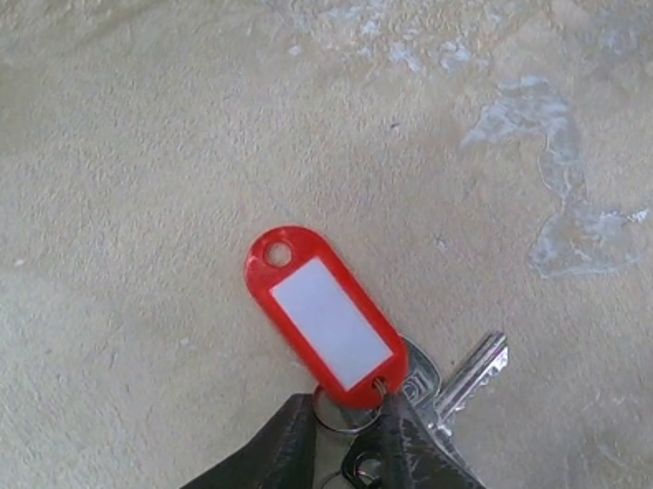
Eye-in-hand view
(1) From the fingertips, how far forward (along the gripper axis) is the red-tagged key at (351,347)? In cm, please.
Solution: The along-axis distance from the fingertips to the red-tagged key at (351,347) works out to 1.3 centimetres.
